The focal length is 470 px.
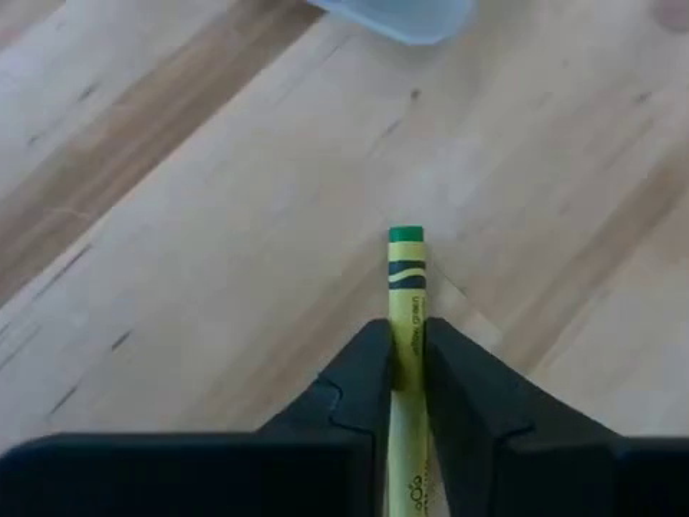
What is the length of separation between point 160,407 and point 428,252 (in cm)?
7.0

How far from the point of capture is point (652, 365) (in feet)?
0.355

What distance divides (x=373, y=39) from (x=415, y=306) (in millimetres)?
64

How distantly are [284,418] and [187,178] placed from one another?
0.220ft

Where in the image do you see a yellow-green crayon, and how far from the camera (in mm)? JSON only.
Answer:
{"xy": [405, 287], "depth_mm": 101}

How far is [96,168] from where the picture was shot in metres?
0.108

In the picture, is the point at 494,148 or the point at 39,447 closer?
the point at 39,447

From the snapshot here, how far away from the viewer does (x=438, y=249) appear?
10.9cm

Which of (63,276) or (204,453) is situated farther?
(63,276)

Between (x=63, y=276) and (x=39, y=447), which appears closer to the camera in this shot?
(x=39, y=447)

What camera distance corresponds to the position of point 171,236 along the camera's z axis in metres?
0.108

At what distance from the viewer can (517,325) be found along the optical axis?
0.355ft

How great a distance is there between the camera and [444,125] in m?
0.111

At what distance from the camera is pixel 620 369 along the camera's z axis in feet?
0.355

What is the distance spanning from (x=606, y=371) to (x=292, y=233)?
0.082m

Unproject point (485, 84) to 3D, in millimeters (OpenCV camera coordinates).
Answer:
(34, -42, 112)

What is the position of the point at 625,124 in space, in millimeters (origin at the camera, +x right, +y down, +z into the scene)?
(70, -33, 112)

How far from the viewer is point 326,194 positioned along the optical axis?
4.30 inches
